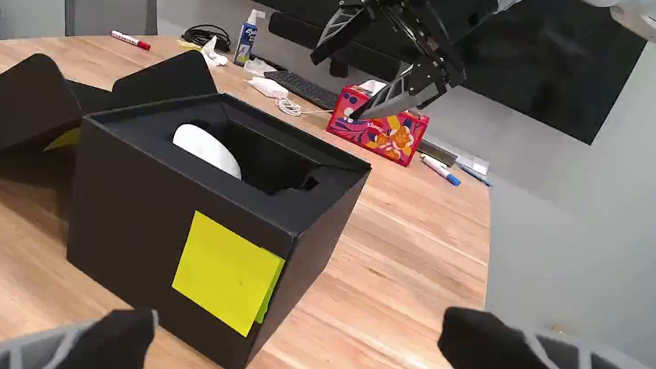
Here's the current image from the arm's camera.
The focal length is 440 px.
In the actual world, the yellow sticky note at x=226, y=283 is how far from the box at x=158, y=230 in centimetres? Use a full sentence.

The yellow sticky note and the box are 7.3 cm apart.

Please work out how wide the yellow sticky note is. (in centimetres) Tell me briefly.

The yellow sticky note measures 8.3 cm across.

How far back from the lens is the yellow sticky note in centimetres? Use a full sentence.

Judging by eye, the yellow sticky note is 35.5 cm from the camera.

